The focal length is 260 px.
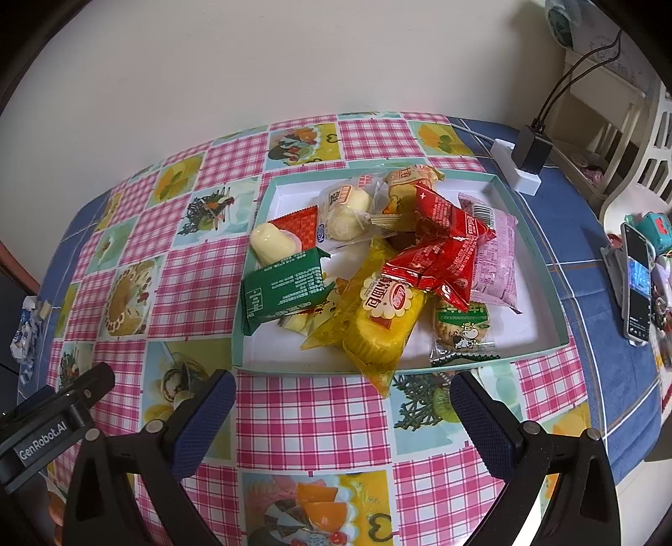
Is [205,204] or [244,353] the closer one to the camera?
[244,353]

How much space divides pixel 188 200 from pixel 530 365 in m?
0.491

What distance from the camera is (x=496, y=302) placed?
0.585 ft

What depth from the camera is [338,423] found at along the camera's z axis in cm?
18.4

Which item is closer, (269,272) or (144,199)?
(269,272)

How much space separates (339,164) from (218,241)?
200 millimetres

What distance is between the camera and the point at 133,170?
1.391ft

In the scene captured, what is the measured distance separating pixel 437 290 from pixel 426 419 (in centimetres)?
10.1

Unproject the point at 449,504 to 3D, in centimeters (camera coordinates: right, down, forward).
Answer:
(8.5, 16.3, 14.0)

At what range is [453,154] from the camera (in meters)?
0.340

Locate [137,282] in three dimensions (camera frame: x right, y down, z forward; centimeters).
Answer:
(-27.7, -1.8, 27.4)

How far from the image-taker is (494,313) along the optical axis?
0.695 feet

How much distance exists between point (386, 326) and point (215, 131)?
51.5 cm

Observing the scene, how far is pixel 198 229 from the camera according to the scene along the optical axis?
30.3 centimetres

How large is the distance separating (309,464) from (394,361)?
106mm

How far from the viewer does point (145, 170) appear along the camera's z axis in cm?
41.6

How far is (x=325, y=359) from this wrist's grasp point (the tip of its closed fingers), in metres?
0.081

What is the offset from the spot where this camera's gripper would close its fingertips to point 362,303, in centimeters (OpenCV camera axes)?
(1.4, -3.2, 3.7)

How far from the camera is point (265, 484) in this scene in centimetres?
16.0

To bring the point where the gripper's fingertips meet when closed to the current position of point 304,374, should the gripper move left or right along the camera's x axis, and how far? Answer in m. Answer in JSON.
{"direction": "left", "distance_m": 0.027}

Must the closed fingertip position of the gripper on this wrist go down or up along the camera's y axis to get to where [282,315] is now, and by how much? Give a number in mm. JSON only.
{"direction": "up", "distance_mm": 21}

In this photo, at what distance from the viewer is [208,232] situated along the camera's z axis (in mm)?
296

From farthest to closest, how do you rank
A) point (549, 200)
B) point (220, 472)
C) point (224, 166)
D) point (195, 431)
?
1. point (224, 166)
2. point (549, 200)
3. point (220, 472)
4. point (195, 431)

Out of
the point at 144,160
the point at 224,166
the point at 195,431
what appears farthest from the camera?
the point at 144,160

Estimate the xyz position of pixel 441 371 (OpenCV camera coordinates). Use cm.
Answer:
(8.4, 6.3, 19.5)

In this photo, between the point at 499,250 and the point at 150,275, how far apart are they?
388mm

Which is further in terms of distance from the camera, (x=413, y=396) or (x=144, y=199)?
(x=144, y=199)
